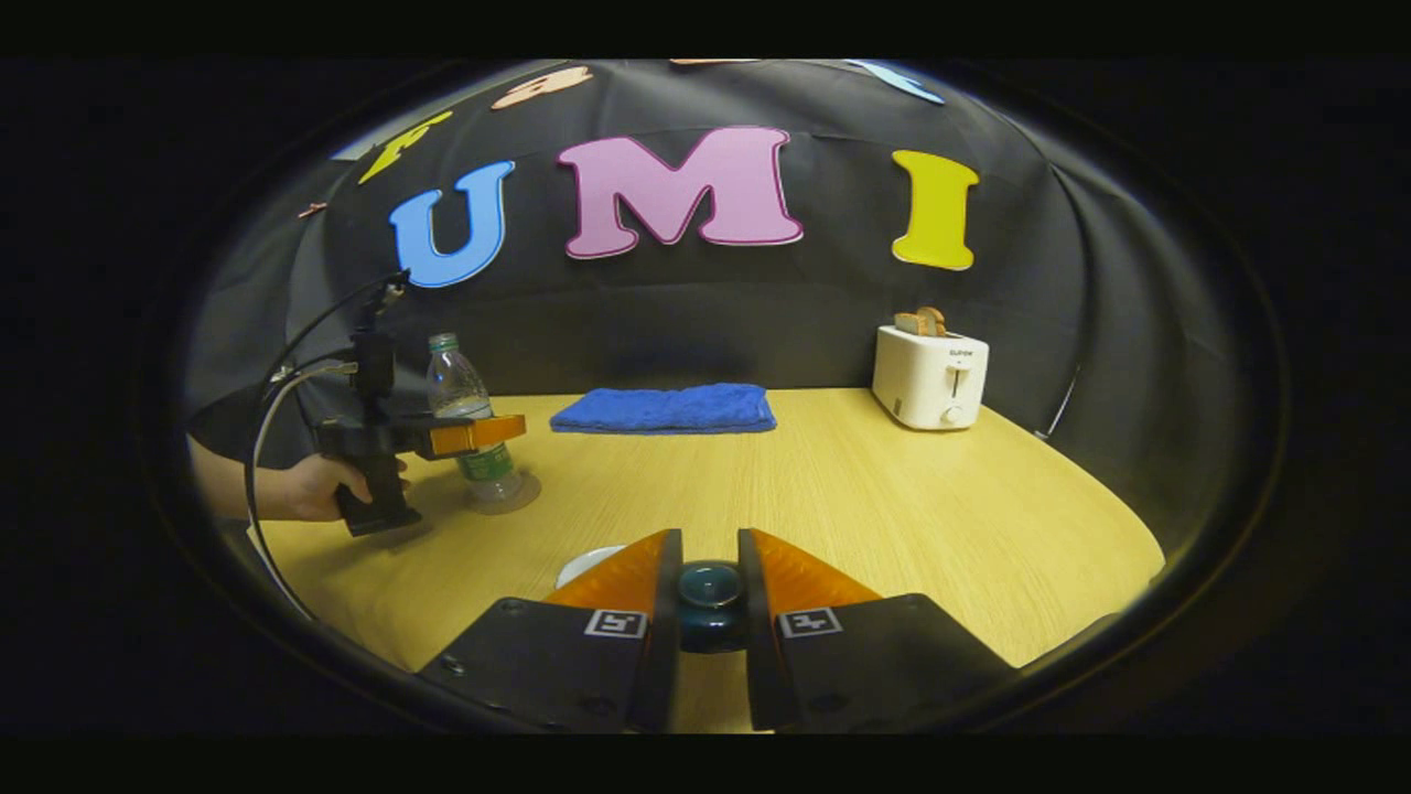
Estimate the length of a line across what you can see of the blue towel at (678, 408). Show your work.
Actual size ≈ 36.8 cm
Endpoints: (560, 411), (768, 407)
Size in pixels = √((768 - 560)² + (411 - 407)²) = 208 px
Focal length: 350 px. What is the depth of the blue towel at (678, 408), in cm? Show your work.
Depth = focal length × actual size / size in pixels = 350 × 36.8 / 208 = 61.9 cm
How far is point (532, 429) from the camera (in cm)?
57.2
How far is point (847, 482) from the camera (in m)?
0.372
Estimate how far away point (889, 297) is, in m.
0.563
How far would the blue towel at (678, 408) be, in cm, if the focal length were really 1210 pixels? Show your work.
Depth = focal length × actual size / size in pixels = 1210 × 36.8 / 208 = 214.1 cm
